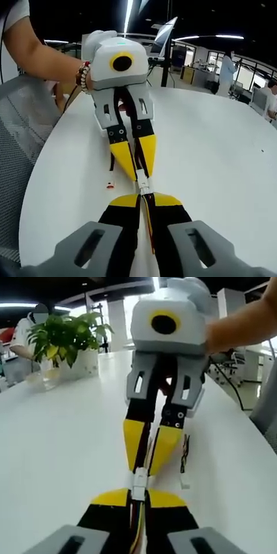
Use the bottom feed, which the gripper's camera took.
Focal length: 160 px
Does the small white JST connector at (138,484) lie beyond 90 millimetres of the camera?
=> Yes
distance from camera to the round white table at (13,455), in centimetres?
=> Approx. 21.3 centimetres
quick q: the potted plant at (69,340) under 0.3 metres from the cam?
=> No
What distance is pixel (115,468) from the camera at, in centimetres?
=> Approx. 18.7 centimetres
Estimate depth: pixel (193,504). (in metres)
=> Approx. 0.132 metres
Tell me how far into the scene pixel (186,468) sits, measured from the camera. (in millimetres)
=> Approx. 177 millimetres
